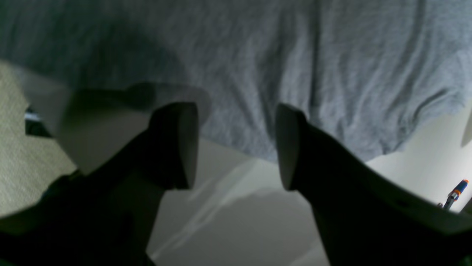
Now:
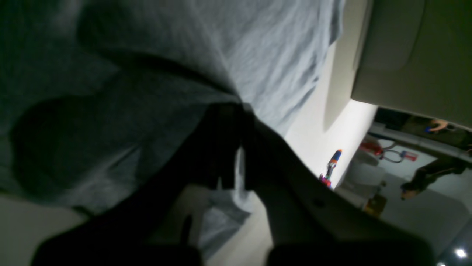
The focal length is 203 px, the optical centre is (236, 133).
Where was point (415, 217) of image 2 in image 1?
out of view
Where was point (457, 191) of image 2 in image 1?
out of view
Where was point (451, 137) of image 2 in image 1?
out of view
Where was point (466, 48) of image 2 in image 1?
out of view
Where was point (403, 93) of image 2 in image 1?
out of view
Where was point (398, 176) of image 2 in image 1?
out of view
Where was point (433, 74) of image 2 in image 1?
out of view
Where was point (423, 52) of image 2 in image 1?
out of view
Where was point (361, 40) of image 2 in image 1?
out of view
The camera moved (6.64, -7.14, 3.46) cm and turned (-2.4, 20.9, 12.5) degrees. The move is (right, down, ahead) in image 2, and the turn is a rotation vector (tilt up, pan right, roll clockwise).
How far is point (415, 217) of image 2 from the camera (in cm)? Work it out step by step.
Match in image 1: out of view, so can't triangulate
Depth ≈ 270.3 cm
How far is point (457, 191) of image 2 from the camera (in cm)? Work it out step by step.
Match in image 1: out of view, so can't triangulate
Depth ≈ 234.5 cm
